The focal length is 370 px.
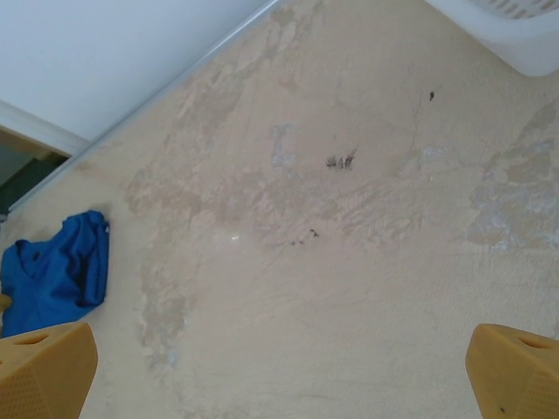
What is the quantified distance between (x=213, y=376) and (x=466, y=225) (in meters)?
0.27

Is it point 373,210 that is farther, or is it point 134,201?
point 134,201

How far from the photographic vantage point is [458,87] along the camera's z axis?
0.32 metres

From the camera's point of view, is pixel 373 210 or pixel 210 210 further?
pixel 210 210

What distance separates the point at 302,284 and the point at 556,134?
230mm

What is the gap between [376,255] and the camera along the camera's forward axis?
31.1 centimetres

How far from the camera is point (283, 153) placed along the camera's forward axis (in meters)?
0.41

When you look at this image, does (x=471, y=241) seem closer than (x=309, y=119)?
Yes

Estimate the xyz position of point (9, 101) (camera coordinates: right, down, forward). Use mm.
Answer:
(-498, -200, 672)

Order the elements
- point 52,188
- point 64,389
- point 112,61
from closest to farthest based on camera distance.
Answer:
point 64,389 < point 112,61 < point 52,188

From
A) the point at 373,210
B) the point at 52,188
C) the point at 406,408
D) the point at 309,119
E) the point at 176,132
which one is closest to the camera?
the point at 406,408

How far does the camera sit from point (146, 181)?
543 millimetres

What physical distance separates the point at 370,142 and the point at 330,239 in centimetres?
9.9

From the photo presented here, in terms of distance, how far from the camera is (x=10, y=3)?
20.54 inches

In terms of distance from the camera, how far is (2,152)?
9.026ft

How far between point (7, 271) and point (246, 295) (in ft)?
1.59

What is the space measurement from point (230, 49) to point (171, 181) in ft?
0.68

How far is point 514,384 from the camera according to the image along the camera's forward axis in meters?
0.08

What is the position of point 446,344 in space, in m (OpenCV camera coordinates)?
(0.119, 0.096, 0.262)

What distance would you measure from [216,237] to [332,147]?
166 millimetres

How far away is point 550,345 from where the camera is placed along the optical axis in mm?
78

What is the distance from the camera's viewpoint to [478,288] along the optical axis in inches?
10.29

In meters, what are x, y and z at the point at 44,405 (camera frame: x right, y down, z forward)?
(-0.049, 0.041, 0.076)
